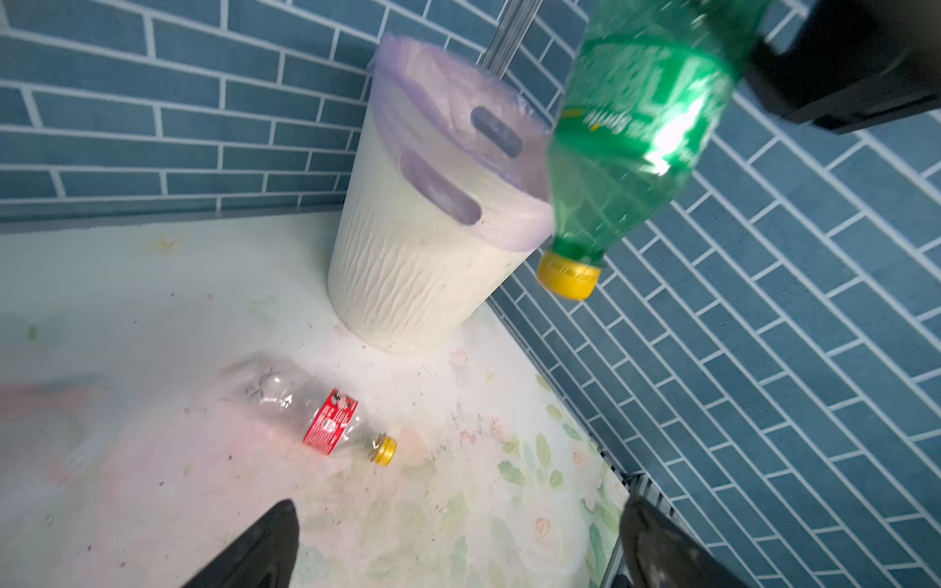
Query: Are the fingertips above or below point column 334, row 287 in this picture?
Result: below
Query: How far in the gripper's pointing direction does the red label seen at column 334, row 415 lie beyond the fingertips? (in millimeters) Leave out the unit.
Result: 210
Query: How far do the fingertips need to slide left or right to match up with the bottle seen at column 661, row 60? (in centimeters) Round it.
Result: right: 7
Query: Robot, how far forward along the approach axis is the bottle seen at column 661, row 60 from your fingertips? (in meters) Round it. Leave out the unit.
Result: 0.08
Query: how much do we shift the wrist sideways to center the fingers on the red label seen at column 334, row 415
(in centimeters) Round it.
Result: left: 13
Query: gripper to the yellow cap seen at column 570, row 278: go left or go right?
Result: right
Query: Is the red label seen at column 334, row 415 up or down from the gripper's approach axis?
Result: down
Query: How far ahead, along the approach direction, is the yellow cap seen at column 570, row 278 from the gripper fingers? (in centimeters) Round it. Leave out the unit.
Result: 9
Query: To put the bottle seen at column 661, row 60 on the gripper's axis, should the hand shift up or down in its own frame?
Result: up
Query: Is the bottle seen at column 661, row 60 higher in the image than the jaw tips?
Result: yes
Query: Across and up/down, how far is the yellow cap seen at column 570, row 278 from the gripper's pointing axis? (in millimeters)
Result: right: 56, up: 33
